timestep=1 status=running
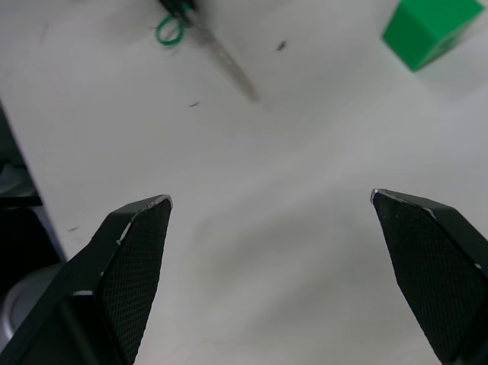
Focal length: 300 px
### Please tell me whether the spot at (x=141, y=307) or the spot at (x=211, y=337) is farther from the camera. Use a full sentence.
Depth comparison of the spot at (x=141, y=307) and the spot at (x=211, y=337): the farther is the spot at (x=211, y=337).

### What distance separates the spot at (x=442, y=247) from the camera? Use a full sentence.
Relative to the camera, the spot at (x=442, y=247) sits at a depth of 6.7 centimeters.

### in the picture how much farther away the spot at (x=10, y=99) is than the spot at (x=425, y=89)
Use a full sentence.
The extra depth of the spot at (x=10, y=99) over the spot at (x=425, y=89) is 2.6 centimeters.

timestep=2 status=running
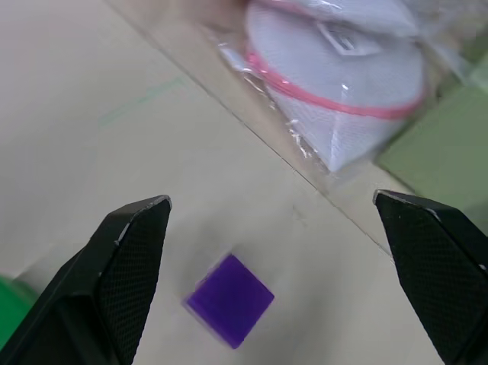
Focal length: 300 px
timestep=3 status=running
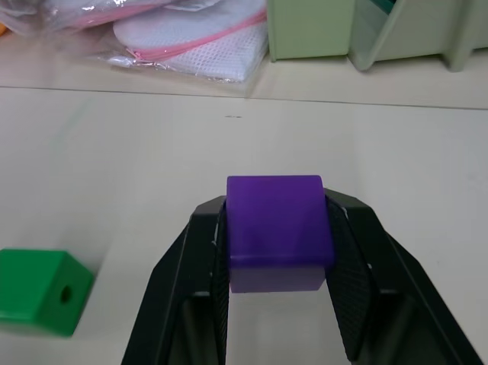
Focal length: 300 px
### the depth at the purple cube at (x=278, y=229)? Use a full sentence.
The purple cube at (x=278, y=229) has a depth from the camera of 8.0 centimeters.

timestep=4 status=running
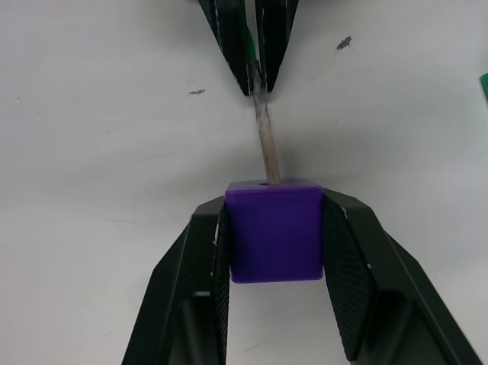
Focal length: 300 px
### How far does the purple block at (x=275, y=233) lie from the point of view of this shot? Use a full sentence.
The photo places the purple block at (x=275, y=233) at a depth of 8.6 centimeters.

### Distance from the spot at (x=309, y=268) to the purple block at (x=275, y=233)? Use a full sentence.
Taking depth into account, the purple block at (x=275, y=233) and the spot at (x=309, y=268) are 1.5 centimeters apart.

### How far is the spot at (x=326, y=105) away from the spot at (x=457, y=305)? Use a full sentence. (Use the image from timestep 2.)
Going straight from the spot at (x=326, y=105) to the spot at (x=457, y=305) covers 18.6 centimeters.

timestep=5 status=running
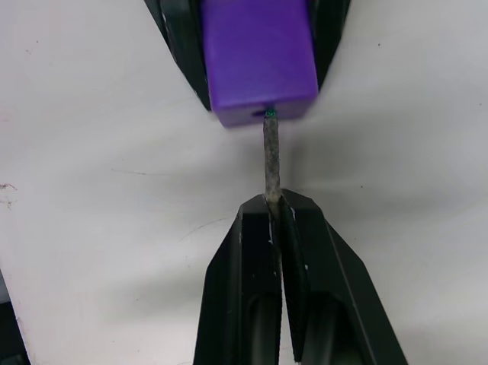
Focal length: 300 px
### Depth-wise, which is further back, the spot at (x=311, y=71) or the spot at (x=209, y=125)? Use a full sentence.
Looking at the spot at (x=311, y=71) and the spot at (x=209, y=125), the one further back is the spot at (x=209, y=125).

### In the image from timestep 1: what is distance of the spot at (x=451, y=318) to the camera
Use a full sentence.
The depth of the spot at (x=451, y=318) is 6.5 centimeters.

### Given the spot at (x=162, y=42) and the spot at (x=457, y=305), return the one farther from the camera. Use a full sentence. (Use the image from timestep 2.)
Out of the spot at (x=162, y=42) and the spot at (x=457, y=305), the one further from the camera is the spot at (x=162, y=42).

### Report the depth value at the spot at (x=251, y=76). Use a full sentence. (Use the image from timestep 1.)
Relative to the camera, the spot at (x=251, y=76) sits at a depth of 17.2 centimeters.

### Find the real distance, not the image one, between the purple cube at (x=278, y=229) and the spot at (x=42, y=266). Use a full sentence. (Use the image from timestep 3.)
Taking depth into account, the purple cube at (x=278, y=229) and the spot at (x=42, y=266) are 10.3 centimeters apart.

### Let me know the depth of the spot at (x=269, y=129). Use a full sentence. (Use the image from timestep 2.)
The estimated depth of the spot at (x=269, y=129) from the camera is 23.1 centimeters.

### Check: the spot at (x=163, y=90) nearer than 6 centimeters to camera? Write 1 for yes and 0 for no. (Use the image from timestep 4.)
0

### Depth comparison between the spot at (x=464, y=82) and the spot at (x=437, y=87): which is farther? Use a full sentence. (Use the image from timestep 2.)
Comparing the spot at (x=464, y=82) with the spot at (x=437, y=87), the object at greater depth is the spot at (x=437, y=87).

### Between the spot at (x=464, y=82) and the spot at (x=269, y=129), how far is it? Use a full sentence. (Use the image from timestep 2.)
As the crow flies, the spot at (x=269, y=129) to the spot at (x=464, y=82) is 13.9 centimeters.

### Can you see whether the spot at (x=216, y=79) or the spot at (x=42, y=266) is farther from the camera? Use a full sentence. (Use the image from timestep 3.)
Between the spot at (x=216, y=79) and the spot at (x=42, y=266), the more distant from the lens is the spot at (x=216, y=79).

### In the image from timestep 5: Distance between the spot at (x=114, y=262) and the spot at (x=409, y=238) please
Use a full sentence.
The spot at (x=114, y=262) and the spot at (x=409, y=238) sit about 10.3 centimeters from each other.

